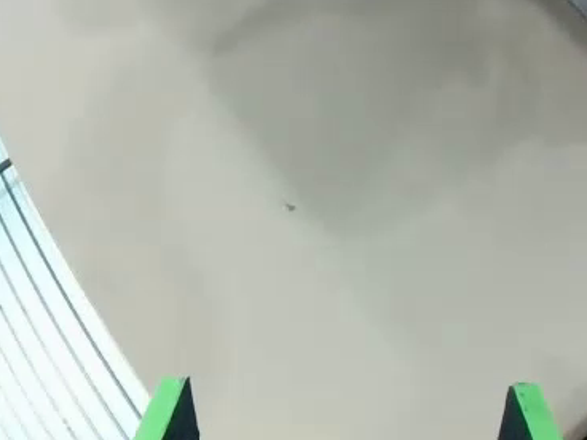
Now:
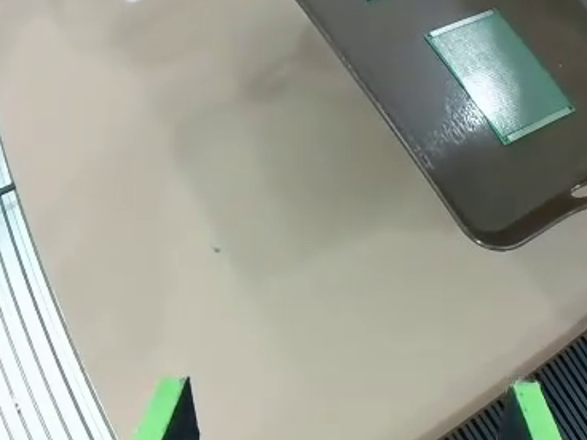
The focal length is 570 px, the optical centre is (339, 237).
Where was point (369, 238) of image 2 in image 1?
[491, 160]
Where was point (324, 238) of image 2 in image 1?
[433, 167]
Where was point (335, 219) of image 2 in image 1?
[443, 139]
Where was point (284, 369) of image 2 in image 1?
[405, 350]
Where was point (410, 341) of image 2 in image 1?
[563, 292]
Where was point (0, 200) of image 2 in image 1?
[2, 177]
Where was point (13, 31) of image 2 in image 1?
out of view
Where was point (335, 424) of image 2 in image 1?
[480, 413]
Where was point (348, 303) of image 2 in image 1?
[477, 251]
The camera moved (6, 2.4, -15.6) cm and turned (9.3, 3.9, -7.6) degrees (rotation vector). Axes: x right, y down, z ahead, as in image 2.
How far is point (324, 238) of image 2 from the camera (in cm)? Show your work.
Same point in image 1: (433, 167)
Lens distortion: small
Corrected for the turn = (433, 167) rotated by (-9.3, -3.9, 7.6) degrees = (395, 270)
Disparity in x = 395 − 324 = 71 px
Pixels from centre = 395 − 339 = 56 px
Depth = (focal length × move right − pixels from centre × move ahead) / disparity = (570 × 6 − 56 × (-15.6)) / 71 = (3420 − (-873.6)) / 71 = 4293.6 / 71 = 60.5 cm
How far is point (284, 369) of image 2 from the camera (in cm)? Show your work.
Same point in image 1: (405, 350)
Lens distortion: small
Corrected for the turn = (405, 350) rotated by (-9.3, -3.9, 7.6) degrees = (346, 455)
Disparity in y = 455 − 369 = 86 px
Pixels from centre = 455 − 237 = 218 px
Depth = (focal length × move down − pixels from centre × move ahead) / disparity = (570 × 2.4 − 218 × (-15.6)) / 86 = (1368 − (-3400.8)) / 86 = 4768.8 / 86 = 55.5 cm
